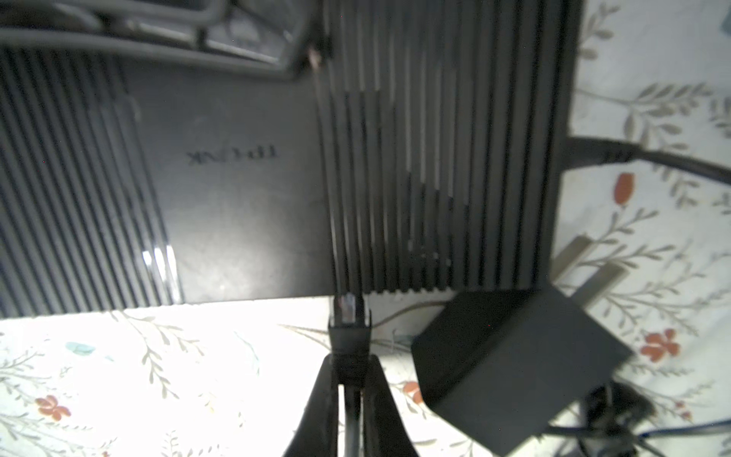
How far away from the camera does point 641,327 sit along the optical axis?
95 mm

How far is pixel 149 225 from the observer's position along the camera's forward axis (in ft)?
0.203

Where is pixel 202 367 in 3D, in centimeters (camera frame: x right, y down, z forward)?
(-6.2, 5.6, 10.5)

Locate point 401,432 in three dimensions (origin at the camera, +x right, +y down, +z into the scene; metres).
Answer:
(0.012, 0.047, 0.062)

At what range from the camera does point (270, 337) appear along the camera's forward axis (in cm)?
10.1

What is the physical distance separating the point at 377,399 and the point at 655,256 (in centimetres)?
10.4

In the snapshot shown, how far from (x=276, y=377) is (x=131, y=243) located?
7.3 cm

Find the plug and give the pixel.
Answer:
[350,320]

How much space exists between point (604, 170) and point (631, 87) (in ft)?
0.072

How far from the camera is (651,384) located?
10.2cm

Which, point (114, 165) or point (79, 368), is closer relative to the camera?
point (114, 165)

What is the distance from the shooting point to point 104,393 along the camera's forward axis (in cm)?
11.1

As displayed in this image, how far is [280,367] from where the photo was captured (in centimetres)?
10.4

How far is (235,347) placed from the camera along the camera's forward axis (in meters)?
0.102

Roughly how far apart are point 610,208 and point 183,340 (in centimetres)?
15.9

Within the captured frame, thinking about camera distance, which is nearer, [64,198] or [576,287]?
[64,198]

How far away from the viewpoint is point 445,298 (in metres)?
0.094
